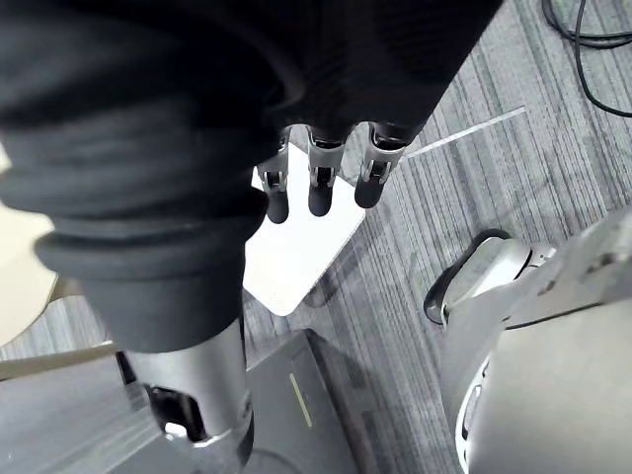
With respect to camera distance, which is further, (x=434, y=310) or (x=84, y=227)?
(x=434, y=310)

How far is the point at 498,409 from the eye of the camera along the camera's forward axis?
0.130 metres

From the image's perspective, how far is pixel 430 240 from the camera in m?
0.584

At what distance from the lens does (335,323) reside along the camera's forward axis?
65.4 centimetres

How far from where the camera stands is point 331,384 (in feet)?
2.184

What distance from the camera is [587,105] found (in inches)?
19.24

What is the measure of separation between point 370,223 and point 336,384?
361 millimetres

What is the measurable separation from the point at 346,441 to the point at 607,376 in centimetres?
64.5

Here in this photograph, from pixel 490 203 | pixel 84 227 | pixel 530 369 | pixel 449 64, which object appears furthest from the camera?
pixel 490 203

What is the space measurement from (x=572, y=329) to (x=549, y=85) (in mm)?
587

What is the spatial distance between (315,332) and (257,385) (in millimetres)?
280

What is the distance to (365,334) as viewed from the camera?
0.633 metres

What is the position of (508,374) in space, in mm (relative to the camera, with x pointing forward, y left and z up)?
(130, -88, -56)

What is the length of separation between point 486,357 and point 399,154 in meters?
0.115

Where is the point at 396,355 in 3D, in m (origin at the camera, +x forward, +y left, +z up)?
(0.616, -0.185, -0.224)

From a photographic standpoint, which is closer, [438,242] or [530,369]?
[530,369]

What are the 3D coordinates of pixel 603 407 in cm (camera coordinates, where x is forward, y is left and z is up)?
(9.1, -9.3, -5.0)

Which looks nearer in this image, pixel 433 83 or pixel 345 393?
pixel 433 83

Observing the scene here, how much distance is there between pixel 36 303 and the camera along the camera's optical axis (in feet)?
1.091

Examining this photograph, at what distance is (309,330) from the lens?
2.212ft

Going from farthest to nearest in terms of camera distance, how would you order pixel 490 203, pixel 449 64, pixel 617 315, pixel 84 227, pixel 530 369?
pixel 490 203 → pixel 530 369 → pixel 617 315 → pixel 449 64 → pixel 84 227

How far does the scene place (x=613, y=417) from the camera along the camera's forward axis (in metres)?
0.088

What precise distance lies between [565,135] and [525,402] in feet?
1.901
